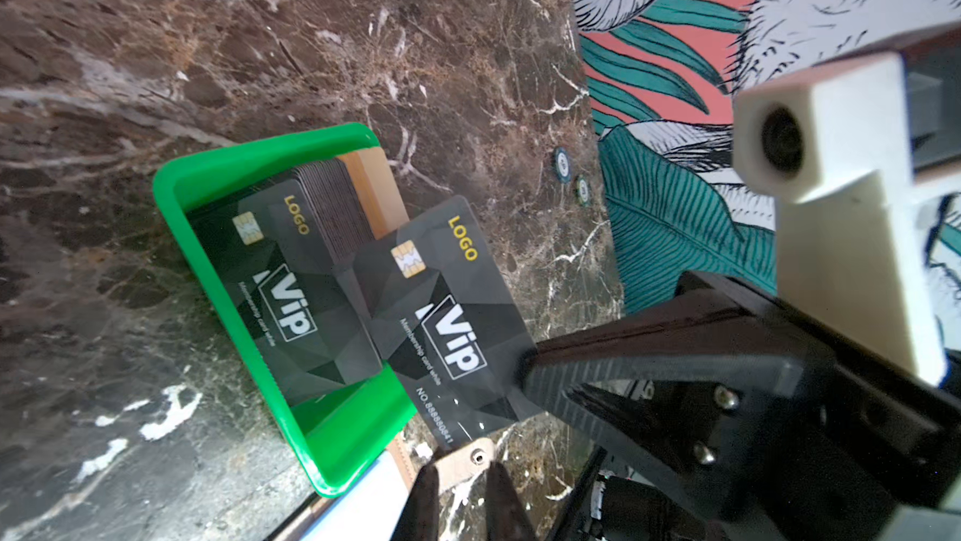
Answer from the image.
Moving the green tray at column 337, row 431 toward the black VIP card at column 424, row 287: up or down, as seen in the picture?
up
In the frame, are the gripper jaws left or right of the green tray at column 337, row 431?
right
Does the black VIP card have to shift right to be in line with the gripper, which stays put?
yes
